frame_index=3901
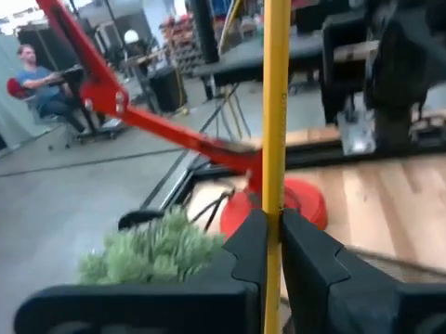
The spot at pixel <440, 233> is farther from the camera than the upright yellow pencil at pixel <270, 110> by 22.0 centimetres.
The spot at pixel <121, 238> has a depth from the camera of 22.8 centimetres.
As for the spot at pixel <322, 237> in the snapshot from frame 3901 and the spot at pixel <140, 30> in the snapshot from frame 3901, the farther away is the spot at pixel <140, 30> in the snapshot from frame 3901.
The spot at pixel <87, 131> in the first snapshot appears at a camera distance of 393.9 centimetres.
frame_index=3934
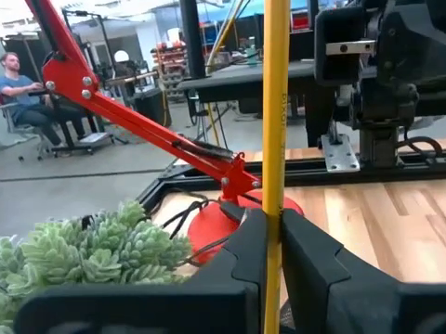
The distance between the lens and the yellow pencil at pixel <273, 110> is 9.9 centimetres.
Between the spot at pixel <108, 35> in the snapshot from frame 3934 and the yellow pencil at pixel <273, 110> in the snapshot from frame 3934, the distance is 449.4 centimetres.
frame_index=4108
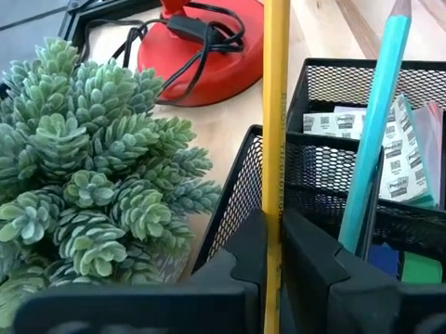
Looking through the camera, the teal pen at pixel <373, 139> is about 9.6 centimetres away.
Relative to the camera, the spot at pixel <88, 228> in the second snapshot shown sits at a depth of 19.7 centimetres.
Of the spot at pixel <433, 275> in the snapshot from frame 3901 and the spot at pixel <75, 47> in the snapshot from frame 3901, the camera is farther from the spot at pixel <75, 47> in the snapshot from frame 3901.
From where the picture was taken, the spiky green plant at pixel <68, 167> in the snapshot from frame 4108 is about 12.9 centimetres away.
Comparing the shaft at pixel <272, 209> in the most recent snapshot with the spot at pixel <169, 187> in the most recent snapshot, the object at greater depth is the spot at pixel <169, 187> in the most recent snapshot.
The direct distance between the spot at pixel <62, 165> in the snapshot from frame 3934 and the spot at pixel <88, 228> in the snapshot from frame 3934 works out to 370.1 centimetres.
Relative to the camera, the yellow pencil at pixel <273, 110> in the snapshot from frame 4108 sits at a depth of 10.3 centimetres.
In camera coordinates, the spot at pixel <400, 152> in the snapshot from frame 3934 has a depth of 48.9 centimetres.
